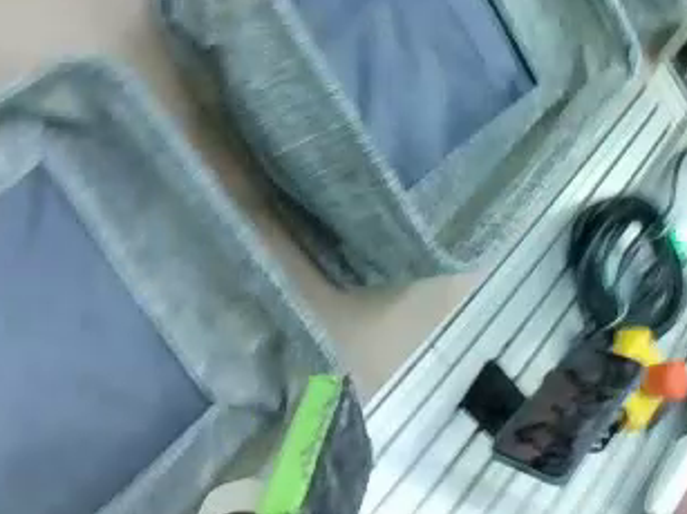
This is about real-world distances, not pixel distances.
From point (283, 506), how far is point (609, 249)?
74.6 centimetres

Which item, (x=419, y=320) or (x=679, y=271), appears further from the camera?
(x=679, y=271)

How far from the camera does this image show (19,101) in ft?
1.138

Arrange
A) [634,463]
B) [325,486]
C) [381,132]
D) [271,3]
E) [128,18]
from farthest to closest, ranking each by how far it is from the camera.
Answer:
[634,463], [381,132], [128,18], [271,3], [325,486]

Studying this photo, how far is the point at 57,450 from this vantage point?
1.252 ft

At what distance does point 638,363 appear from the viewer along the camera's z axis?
2.154 ft

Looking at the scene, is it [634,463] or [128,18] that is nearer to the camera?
[128,18]

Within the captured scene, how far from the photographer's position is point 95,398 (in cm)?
39.7

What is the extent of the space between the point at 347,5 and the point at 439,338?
31.1cm

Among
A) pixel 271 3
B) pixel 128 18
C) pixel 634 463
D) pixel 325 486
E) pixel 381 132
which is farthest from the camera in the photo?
pixel 634 463

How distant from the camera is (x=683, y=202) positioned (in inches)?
33.86

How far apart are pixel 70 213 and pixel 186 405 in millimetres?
116

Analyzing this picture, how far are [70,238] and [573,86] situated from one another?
383 mm

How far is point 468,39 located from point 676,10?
0.623 ft

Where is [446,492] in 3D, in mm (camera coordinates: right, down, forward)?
(85, 205, 677)

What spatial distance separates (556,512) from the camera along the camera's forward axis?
738 millimetres

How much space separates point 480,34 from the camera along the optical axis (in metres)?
0.578

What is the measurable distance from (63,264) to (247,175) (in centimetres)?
12.3

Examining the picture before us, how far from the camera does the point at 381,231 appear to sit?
1.388ft

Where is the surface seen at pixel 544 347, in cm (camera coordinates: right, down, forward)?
(19.2, 9.0, 76.4)

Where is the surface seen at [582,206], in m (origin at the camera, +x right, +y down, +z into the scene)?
(0.250, -0.050, 0.823)

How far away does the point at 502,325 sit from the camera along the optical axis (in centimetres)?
74.2

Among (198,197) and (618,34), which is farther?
(618,34)
